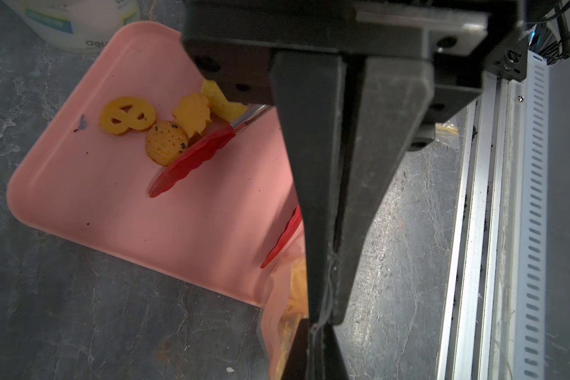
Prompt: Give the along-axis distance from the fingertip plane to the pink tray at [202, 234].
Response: 12.4cm.

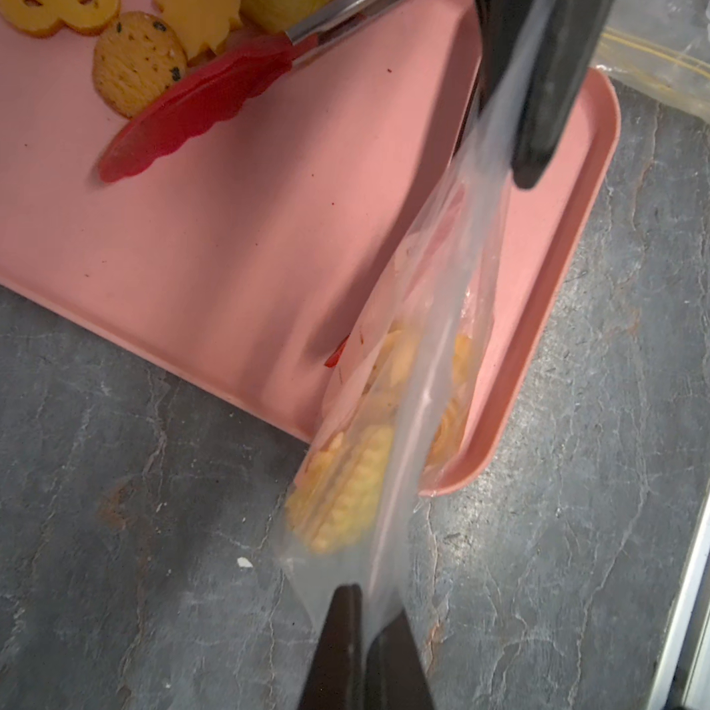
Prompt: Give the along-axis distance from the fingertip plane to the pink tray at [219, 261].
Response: 13.6cm.

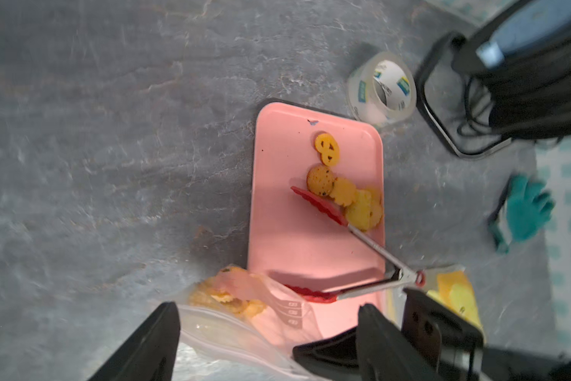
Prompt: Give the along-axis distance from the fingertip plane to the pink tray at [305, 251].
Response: 21.0cm.

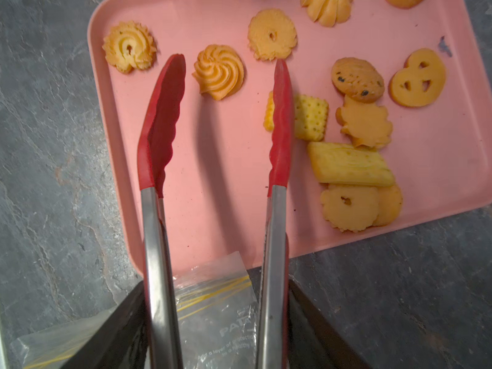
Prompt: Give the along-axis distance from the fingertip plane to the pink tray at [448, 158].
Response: 10.1cm.

